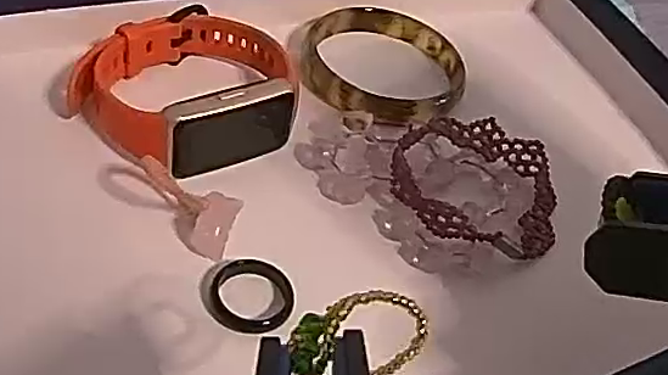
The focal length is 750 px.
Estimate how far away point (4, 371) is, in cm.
16.9
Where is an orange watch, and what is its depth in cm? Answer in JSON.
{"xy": [234, 124], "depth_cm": 22.0}
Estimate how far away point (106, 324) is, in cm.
18.5
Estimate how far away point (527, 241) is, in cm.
22.8
